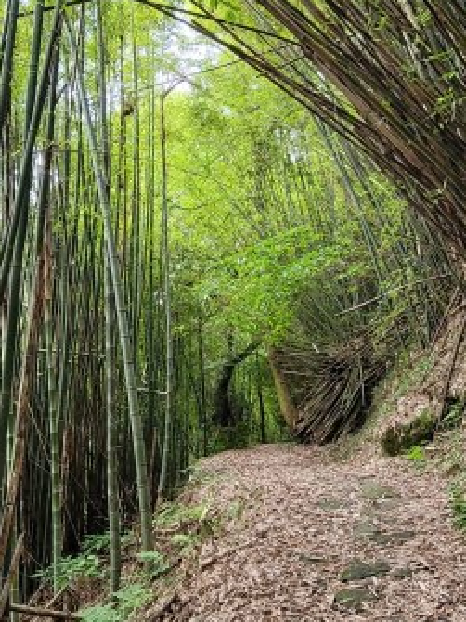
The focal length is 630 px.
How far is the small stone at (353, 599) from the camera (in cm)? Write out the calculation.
Edge pixels: (334, 597), (374, 597)
Actual span: about 11.1 cm
Span in the image = 374 - 334 = 40 px
Distance from the camera = focal length * actual span / span in the image = 630 * 11.1 / 40 = 174.8 cm
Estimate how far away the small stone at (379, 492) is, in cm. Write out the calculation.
Edge pixels: (360, 485), (398, 496)
Actual span: about 17.6 cm
Span in the image = sqrt((398 - 360)^2 + (496 - 485)^2) = 40 px
Distance from the camera = focal length * actual span / span in the image = 630 * 17.6 / 40 = 277.2 cm
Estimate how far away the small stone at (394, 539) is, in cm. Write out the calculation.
Edge pixels: (369, 540), (414, 537)
Actual span: about 15.5 cm
Span in the image = sqrt((414 - 369)^2 + (540 - 537)^2) = 45 px
Distance from the camera = focal length * actual span / span in the image = 630 * 15.5 / 45 = 217.0 cm
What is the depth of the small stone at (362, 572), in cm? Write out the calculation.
Edge pixels: (340, 575), (388, 564)
Actual span: about 14.9 cm
Span in the image = sqrt((388 - 340)^2 + (575 - 564)^2) = 49 px
Distance from the camera = focal length * actual span / span in the image = 630 * 14.9 / 49 = 191.6 cm
